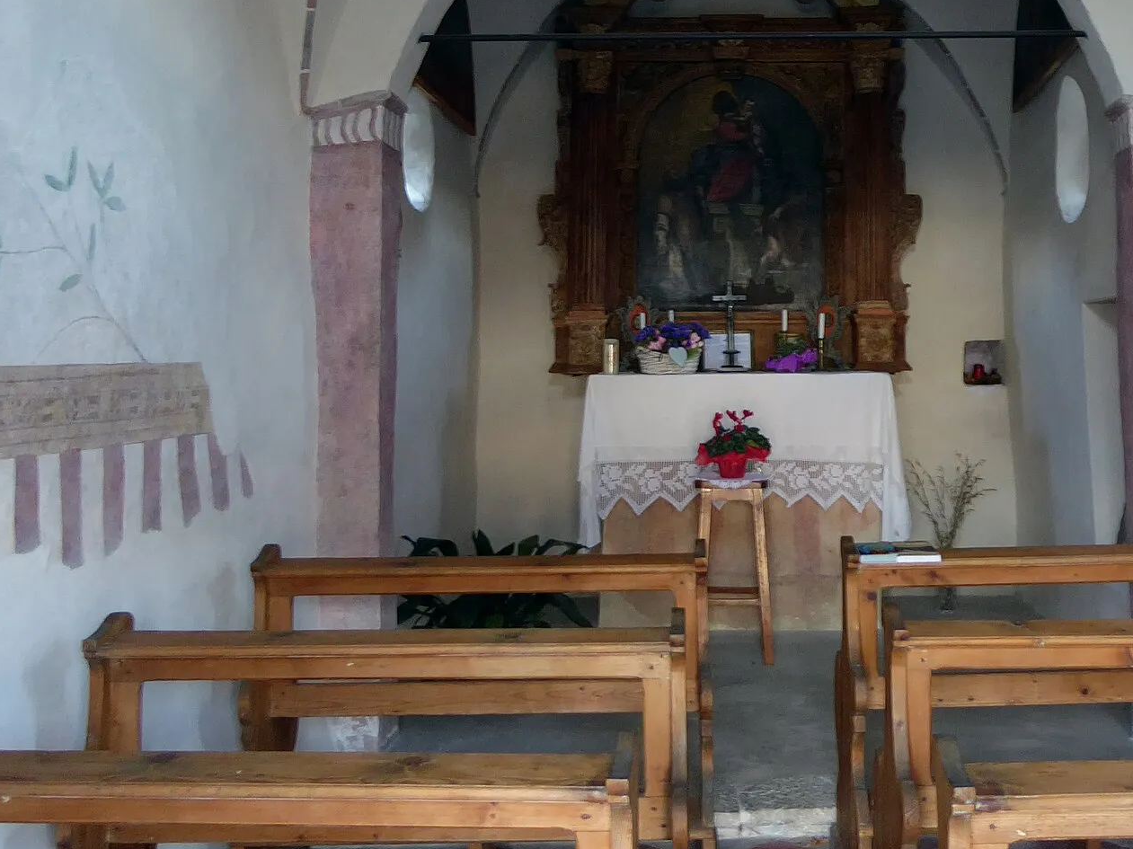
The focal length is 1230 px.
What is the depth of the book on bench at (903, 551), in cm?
389.3
